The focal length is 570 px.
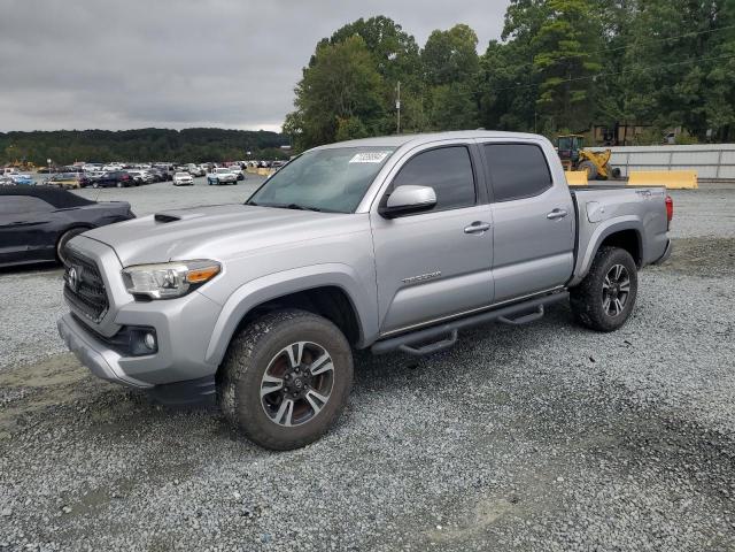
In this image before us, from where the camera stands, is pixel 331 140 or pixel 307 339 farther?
pixel 331 140

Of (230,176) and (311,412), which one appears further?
(230,176)

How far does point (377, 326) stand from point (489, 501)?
1262 millimetres

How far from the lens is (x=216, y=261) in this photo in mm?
3020

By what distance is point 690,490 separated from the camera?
9.52 feet

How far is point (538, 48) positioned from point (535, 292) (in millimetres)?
55839

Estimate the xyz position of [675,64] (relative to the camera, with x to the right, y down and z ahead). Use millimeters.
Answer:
(20801, -14216, 38219)

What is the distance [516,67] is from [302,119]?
90.3ft

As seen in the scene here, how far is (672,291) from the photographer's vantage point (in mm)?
6848

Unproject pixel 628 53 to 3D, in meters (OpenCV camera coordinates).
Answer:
(19.70, -16.76, 42.72)

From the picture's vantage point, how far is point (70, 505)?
114 inches

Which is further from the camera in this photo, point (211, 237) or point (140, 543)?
point (211, 237)

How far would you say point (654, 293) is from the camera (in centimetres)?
676

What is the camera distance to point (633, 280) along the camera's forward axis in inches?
214

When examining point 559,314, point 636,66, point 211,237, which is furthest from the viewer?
point 636,66

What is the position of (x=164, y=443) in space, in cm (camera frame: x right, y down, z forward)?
(-125, 103, 350)

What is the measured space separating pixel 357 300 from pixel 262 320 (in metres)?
0.60

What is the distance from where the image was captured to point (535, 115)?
55938mm

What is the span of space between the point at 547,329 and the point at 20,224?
8.14 metres

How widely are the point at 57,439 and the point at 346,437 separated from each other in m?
1.82

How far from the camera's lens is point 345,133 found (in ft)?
204

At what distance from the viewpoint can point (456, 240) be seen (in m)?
3.96

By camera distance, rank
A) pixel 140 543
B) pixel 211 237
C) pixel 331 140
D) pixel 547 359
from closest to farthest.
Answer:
pixel 140 543 → pixel 211 237 → pixel 547 359 → pixel 331 140
